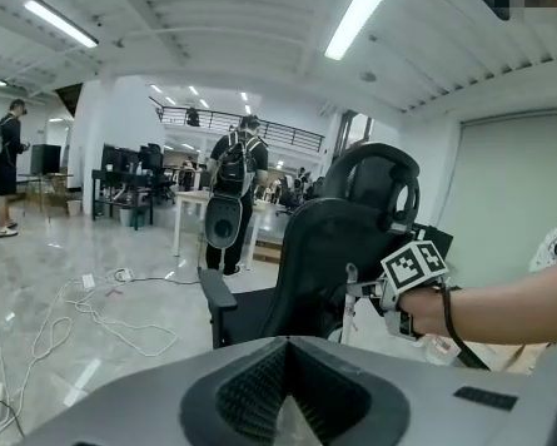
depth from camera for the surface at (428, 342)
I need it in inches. ~48.7 inches
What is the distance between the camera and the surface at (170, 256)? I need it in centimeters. ~221.4 centimeters
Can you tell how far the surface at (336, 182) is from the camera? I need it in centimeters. ~39.2 centimeters
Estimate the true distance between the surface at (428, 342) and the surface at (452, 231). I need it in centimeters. ~149.6 centimeters
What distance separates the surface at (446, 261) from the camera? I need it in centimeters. ~189.6 centimeters
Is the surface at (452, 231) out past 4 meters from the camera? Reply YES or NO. NO
